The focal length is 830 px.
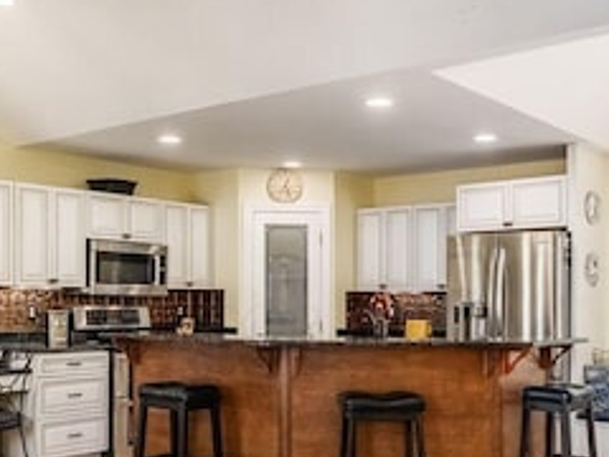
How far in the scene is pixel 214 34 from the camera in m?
4.73

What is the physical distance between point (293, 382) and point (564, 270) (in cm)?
265

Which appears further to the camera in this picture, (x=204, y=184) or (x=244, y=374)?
(x=204, y=184)

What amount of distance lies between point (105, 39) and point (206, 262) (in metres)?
2.90

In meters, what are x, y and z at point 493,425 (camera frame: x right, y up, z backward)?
(1.02, -1.06, -4.36)

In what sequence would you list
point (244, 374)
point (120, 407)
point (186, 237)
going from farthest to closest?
point (186, 237) → point (120, 407) → point (244, 374)

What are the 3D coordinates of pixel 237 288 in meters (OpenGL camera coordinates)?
(-0.60, -0.55, -7.41)

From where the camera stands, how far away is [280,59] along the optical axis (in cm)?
470

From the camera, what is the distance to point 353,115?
18.0 ft

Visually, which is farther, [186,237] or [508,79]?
[186,237]

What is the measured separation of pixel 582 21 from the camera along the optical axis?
379 cm

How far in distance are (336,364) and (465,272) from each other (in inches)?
94.3

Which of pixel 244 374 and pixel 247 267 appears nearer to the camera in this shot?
pixel 244 374

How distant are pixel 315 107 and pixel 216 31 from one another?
87cm

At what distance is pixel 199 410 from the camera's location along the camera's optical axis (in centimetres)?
471

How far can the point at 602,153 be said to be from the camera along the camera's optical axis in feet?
21.8

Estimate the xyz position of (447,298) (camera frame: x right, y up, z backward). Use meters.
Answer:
(1.16, -0.58, -6.69)

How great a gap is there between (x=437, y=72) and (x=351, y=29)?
525 mm

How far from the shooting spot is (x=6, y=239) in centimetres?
618

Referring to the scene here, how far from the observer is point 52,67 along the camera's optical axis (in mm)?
5511

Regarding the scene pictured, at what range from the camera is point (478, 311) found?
6.47 metres

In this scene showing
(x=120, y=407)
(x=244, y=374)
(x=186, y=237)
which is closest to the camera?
(x=244, y=374)

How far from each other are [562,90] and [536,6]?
5.61 ft
